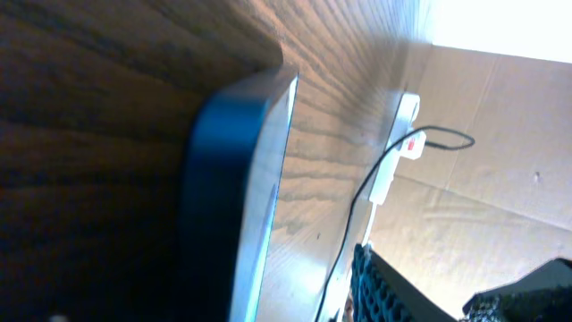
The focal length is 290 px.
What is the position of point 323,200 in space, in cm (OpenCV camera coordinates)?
(2.7, 3.0, 22.1)

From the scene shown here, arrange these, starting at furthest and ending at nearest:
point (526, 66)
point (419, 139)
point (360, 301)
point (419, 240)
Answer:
1. point (419, 240)
2. point (526, 66)
3. point (419, 139)
4. point (360, 301)

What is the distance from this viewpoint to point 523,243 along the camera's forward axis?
2.606ft

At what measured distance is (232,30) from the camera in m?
0.072

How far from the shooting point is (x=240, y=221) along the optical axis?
2.37 inches

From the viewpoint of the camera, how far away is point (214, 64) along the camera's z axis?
0.070 metres

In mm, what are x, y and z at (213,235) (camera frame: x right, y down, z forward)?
(-16, 16, 61)

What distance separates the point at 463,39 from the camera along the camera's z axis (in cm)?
76.7

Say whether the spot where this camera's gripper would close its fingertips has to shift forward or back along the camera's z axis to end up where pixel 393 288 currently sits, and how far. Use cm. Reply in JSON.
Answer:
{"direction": "back", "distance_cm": 2.7}

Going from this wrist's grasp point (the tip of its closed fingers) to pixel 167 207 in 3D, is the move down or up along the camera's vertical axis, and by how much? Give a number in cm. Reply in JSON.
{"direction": "up", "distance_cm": 2.3}

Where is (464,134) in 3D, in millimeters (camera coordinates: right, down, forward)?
(515, -78, 844)

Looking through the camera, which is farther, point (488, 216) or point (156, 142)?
point (488, 216)

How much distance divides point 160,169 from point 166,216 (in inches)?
0.54

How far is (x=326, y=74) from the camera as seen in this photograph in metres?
0.140

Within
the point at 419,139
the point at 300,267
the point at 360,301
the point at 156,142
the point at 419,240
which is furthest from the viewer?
the point at 419,240

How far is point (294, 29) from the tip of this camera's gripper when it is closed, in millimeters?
79

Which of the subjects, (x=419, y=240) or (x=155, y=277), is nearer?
(x=155, y=277)

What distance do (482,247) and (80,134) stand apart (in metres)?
1.028

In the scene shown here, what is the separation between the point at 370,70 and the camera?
0.731ft

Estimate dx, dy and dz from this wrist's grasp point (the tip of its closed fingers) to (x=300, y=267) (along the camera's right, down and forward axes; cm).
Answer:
(1.0, 4.7, 12.5)

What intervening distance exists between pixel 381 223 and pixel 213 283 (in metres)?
0.985

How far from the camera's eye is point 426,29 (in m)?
0.548

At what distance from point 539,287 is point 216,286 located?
0.196 meters

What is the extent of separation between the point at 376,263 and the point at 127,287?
0.064 metres

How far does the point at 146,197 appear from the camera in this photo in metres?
0.064

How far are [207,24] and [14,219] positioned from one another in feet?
0.163

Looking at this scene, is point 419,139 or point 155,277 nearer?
point 155,277
